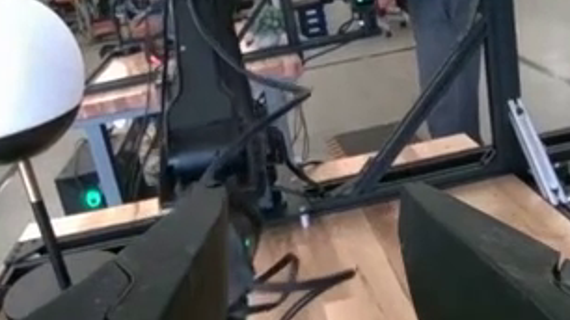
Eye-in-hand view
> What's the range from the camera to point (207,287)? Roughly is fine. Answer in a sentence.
From the viewpoint of this photo, point (207,287) is 3 in away.
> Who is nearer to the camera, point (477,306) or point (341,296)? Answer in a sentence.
Between point (477,306) and point (341,296), the one more in the foreground is point (477,306).
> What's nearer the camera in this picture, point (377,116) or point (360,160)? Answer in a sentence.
From the camera's viewpoint, the closer of point (377,116) and point (360,160) is point (360,160).
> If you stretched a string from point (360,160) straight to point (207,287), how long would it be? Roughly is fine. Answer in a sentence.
The distance from point (360,160) to point (207,287) is 37 in.
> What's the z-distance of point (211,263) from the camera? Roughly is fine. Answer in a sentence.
The estimated depth of point (211,263) from the camera is 3 in.
